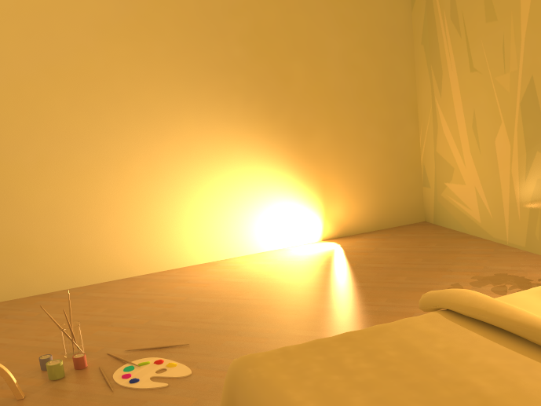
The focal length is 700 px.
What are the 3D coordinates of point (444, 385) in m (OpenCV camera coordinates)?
(0.44, 0.46, 1.74)

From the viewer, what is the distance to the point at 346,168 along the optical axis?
5.19 metres

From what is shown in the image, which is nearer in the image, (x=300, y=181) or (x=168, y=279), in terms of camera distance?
(x=168, y=279)

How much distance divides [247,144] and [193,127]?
402 mm

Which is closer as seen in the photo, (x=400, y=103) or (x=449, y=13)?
(x=449, y=13)

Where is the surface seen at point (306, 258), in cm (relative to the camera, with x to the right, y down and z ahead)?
(25, 38, 474)

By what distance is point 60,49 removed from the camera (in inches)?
175

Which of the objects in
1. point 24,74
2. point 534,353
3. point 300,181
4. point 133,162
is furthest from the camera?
point 300,181

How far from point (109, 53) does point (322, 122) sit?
1.56 meters

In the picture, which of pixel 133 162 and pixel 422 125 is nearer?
pixel 133 162

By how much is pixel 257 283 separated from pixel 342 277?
1.72 feet

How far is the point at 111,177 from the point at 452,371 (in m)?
3.28

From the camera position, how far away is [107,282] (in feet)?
15.4

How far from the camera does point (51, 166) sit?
178 inches

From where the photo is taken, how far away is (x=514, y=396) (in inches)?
64.3

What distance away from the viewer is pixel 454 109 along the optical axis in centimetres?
486

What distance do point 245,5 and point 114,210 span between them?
165 centimetres

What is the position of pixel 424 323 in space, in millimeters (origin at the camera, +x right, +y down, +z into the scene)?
(482, 377, 2163)

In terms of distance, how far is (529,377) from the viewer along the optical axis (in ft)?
5.66

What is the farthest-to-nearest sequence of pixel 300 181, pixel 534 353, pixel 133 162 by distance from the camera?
pixel 300 181, pixel 133 162, pixel 534 353

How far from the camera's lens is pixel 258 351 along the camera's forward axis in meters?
3.20

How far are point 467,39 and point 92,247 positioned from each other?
283cm

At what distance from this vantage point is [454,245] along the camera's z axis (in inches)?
183
